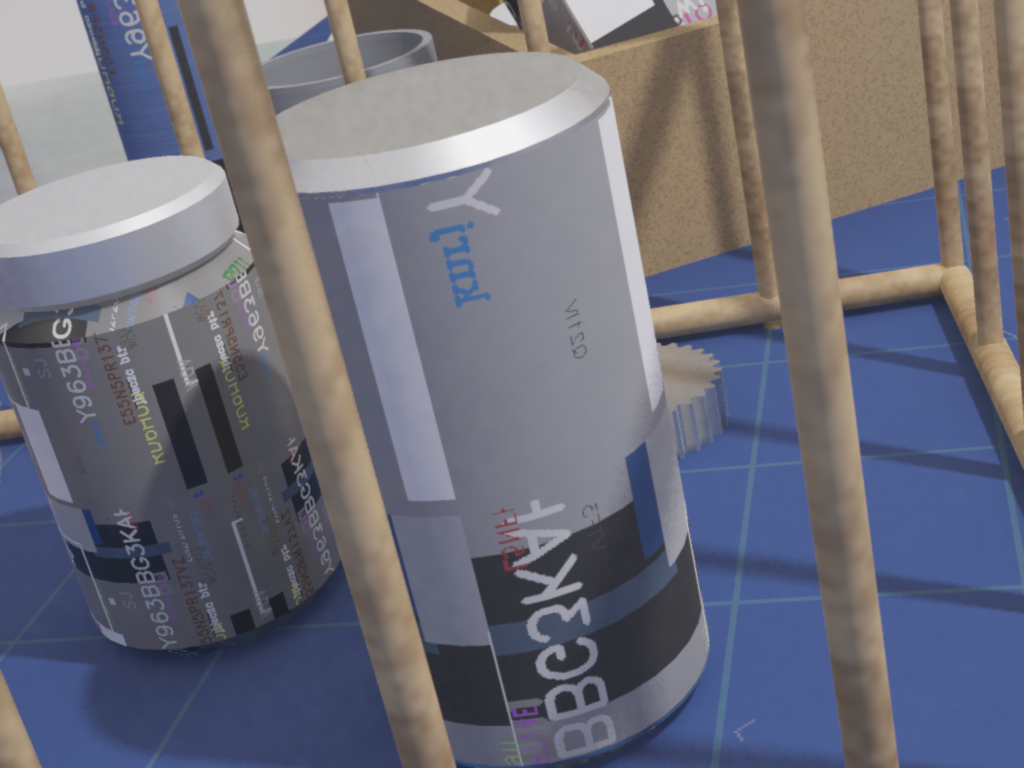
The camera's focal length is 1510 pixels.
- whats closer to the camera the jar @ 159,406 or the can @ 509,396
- The can
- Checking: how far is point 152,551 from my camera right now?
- 32.7 centimetres
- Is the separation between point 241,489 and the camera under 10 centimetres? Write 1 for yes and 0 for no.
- 0
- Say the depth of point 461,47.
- 57.7 centimetres
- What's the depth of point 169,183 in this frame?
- 32.3 centimetres
